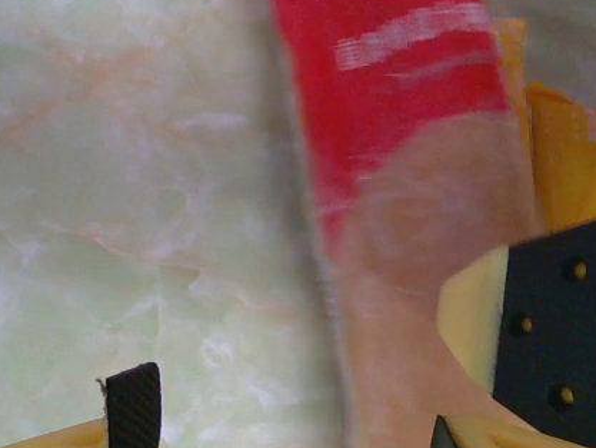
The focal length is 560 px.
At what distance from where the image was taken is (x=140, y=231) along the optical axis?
213mm

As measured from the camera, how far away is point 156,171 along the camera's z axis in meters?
0.22

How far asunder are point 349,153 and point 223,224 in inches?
2.35

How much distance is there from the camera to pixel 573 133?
0.25m

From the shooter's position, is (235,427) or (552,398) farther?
(235,427)

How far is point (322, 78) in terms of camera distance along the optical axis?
7.87 inches

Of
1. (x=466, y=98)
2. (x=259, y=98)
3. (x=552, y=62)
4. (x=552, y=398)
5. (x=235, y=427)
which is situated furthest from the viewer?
(x=552, y=62)

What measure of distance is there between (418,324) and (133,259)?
0.11m

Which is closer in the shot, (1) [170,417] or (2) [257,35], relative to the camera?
(1) [170,417]

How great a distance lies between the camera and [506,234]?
18.6cm

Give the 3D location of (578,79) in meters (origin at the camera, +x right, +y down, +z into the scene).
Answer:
(0.142, -0.073, 0.285)

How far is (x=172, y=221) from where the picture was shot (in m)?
0.22

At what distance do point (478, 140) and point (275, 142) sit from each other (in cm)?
8.4

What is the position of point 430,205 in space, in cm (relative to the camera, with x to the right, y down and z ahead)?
(4.4, -0.6, 18.8)

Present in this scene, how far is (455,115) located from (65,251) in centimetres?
14.6

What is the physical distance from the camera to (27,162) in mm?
207

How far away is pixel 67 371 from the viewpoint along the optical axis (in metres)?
0.20

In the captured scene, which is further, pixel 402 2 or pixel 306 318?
pixel 306 318

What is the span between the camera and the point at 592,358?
0.12m

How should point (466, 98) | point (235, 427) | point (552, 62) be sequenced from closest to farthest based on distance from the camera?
point (466, 98), point (235, 427), point (552, 62)

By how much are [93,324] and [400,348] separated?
0.361 ft

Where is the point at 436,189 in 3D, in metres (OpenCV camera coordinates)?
(0.046, -0.011, 0.188)

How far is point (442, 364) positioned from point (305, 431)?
0.07m
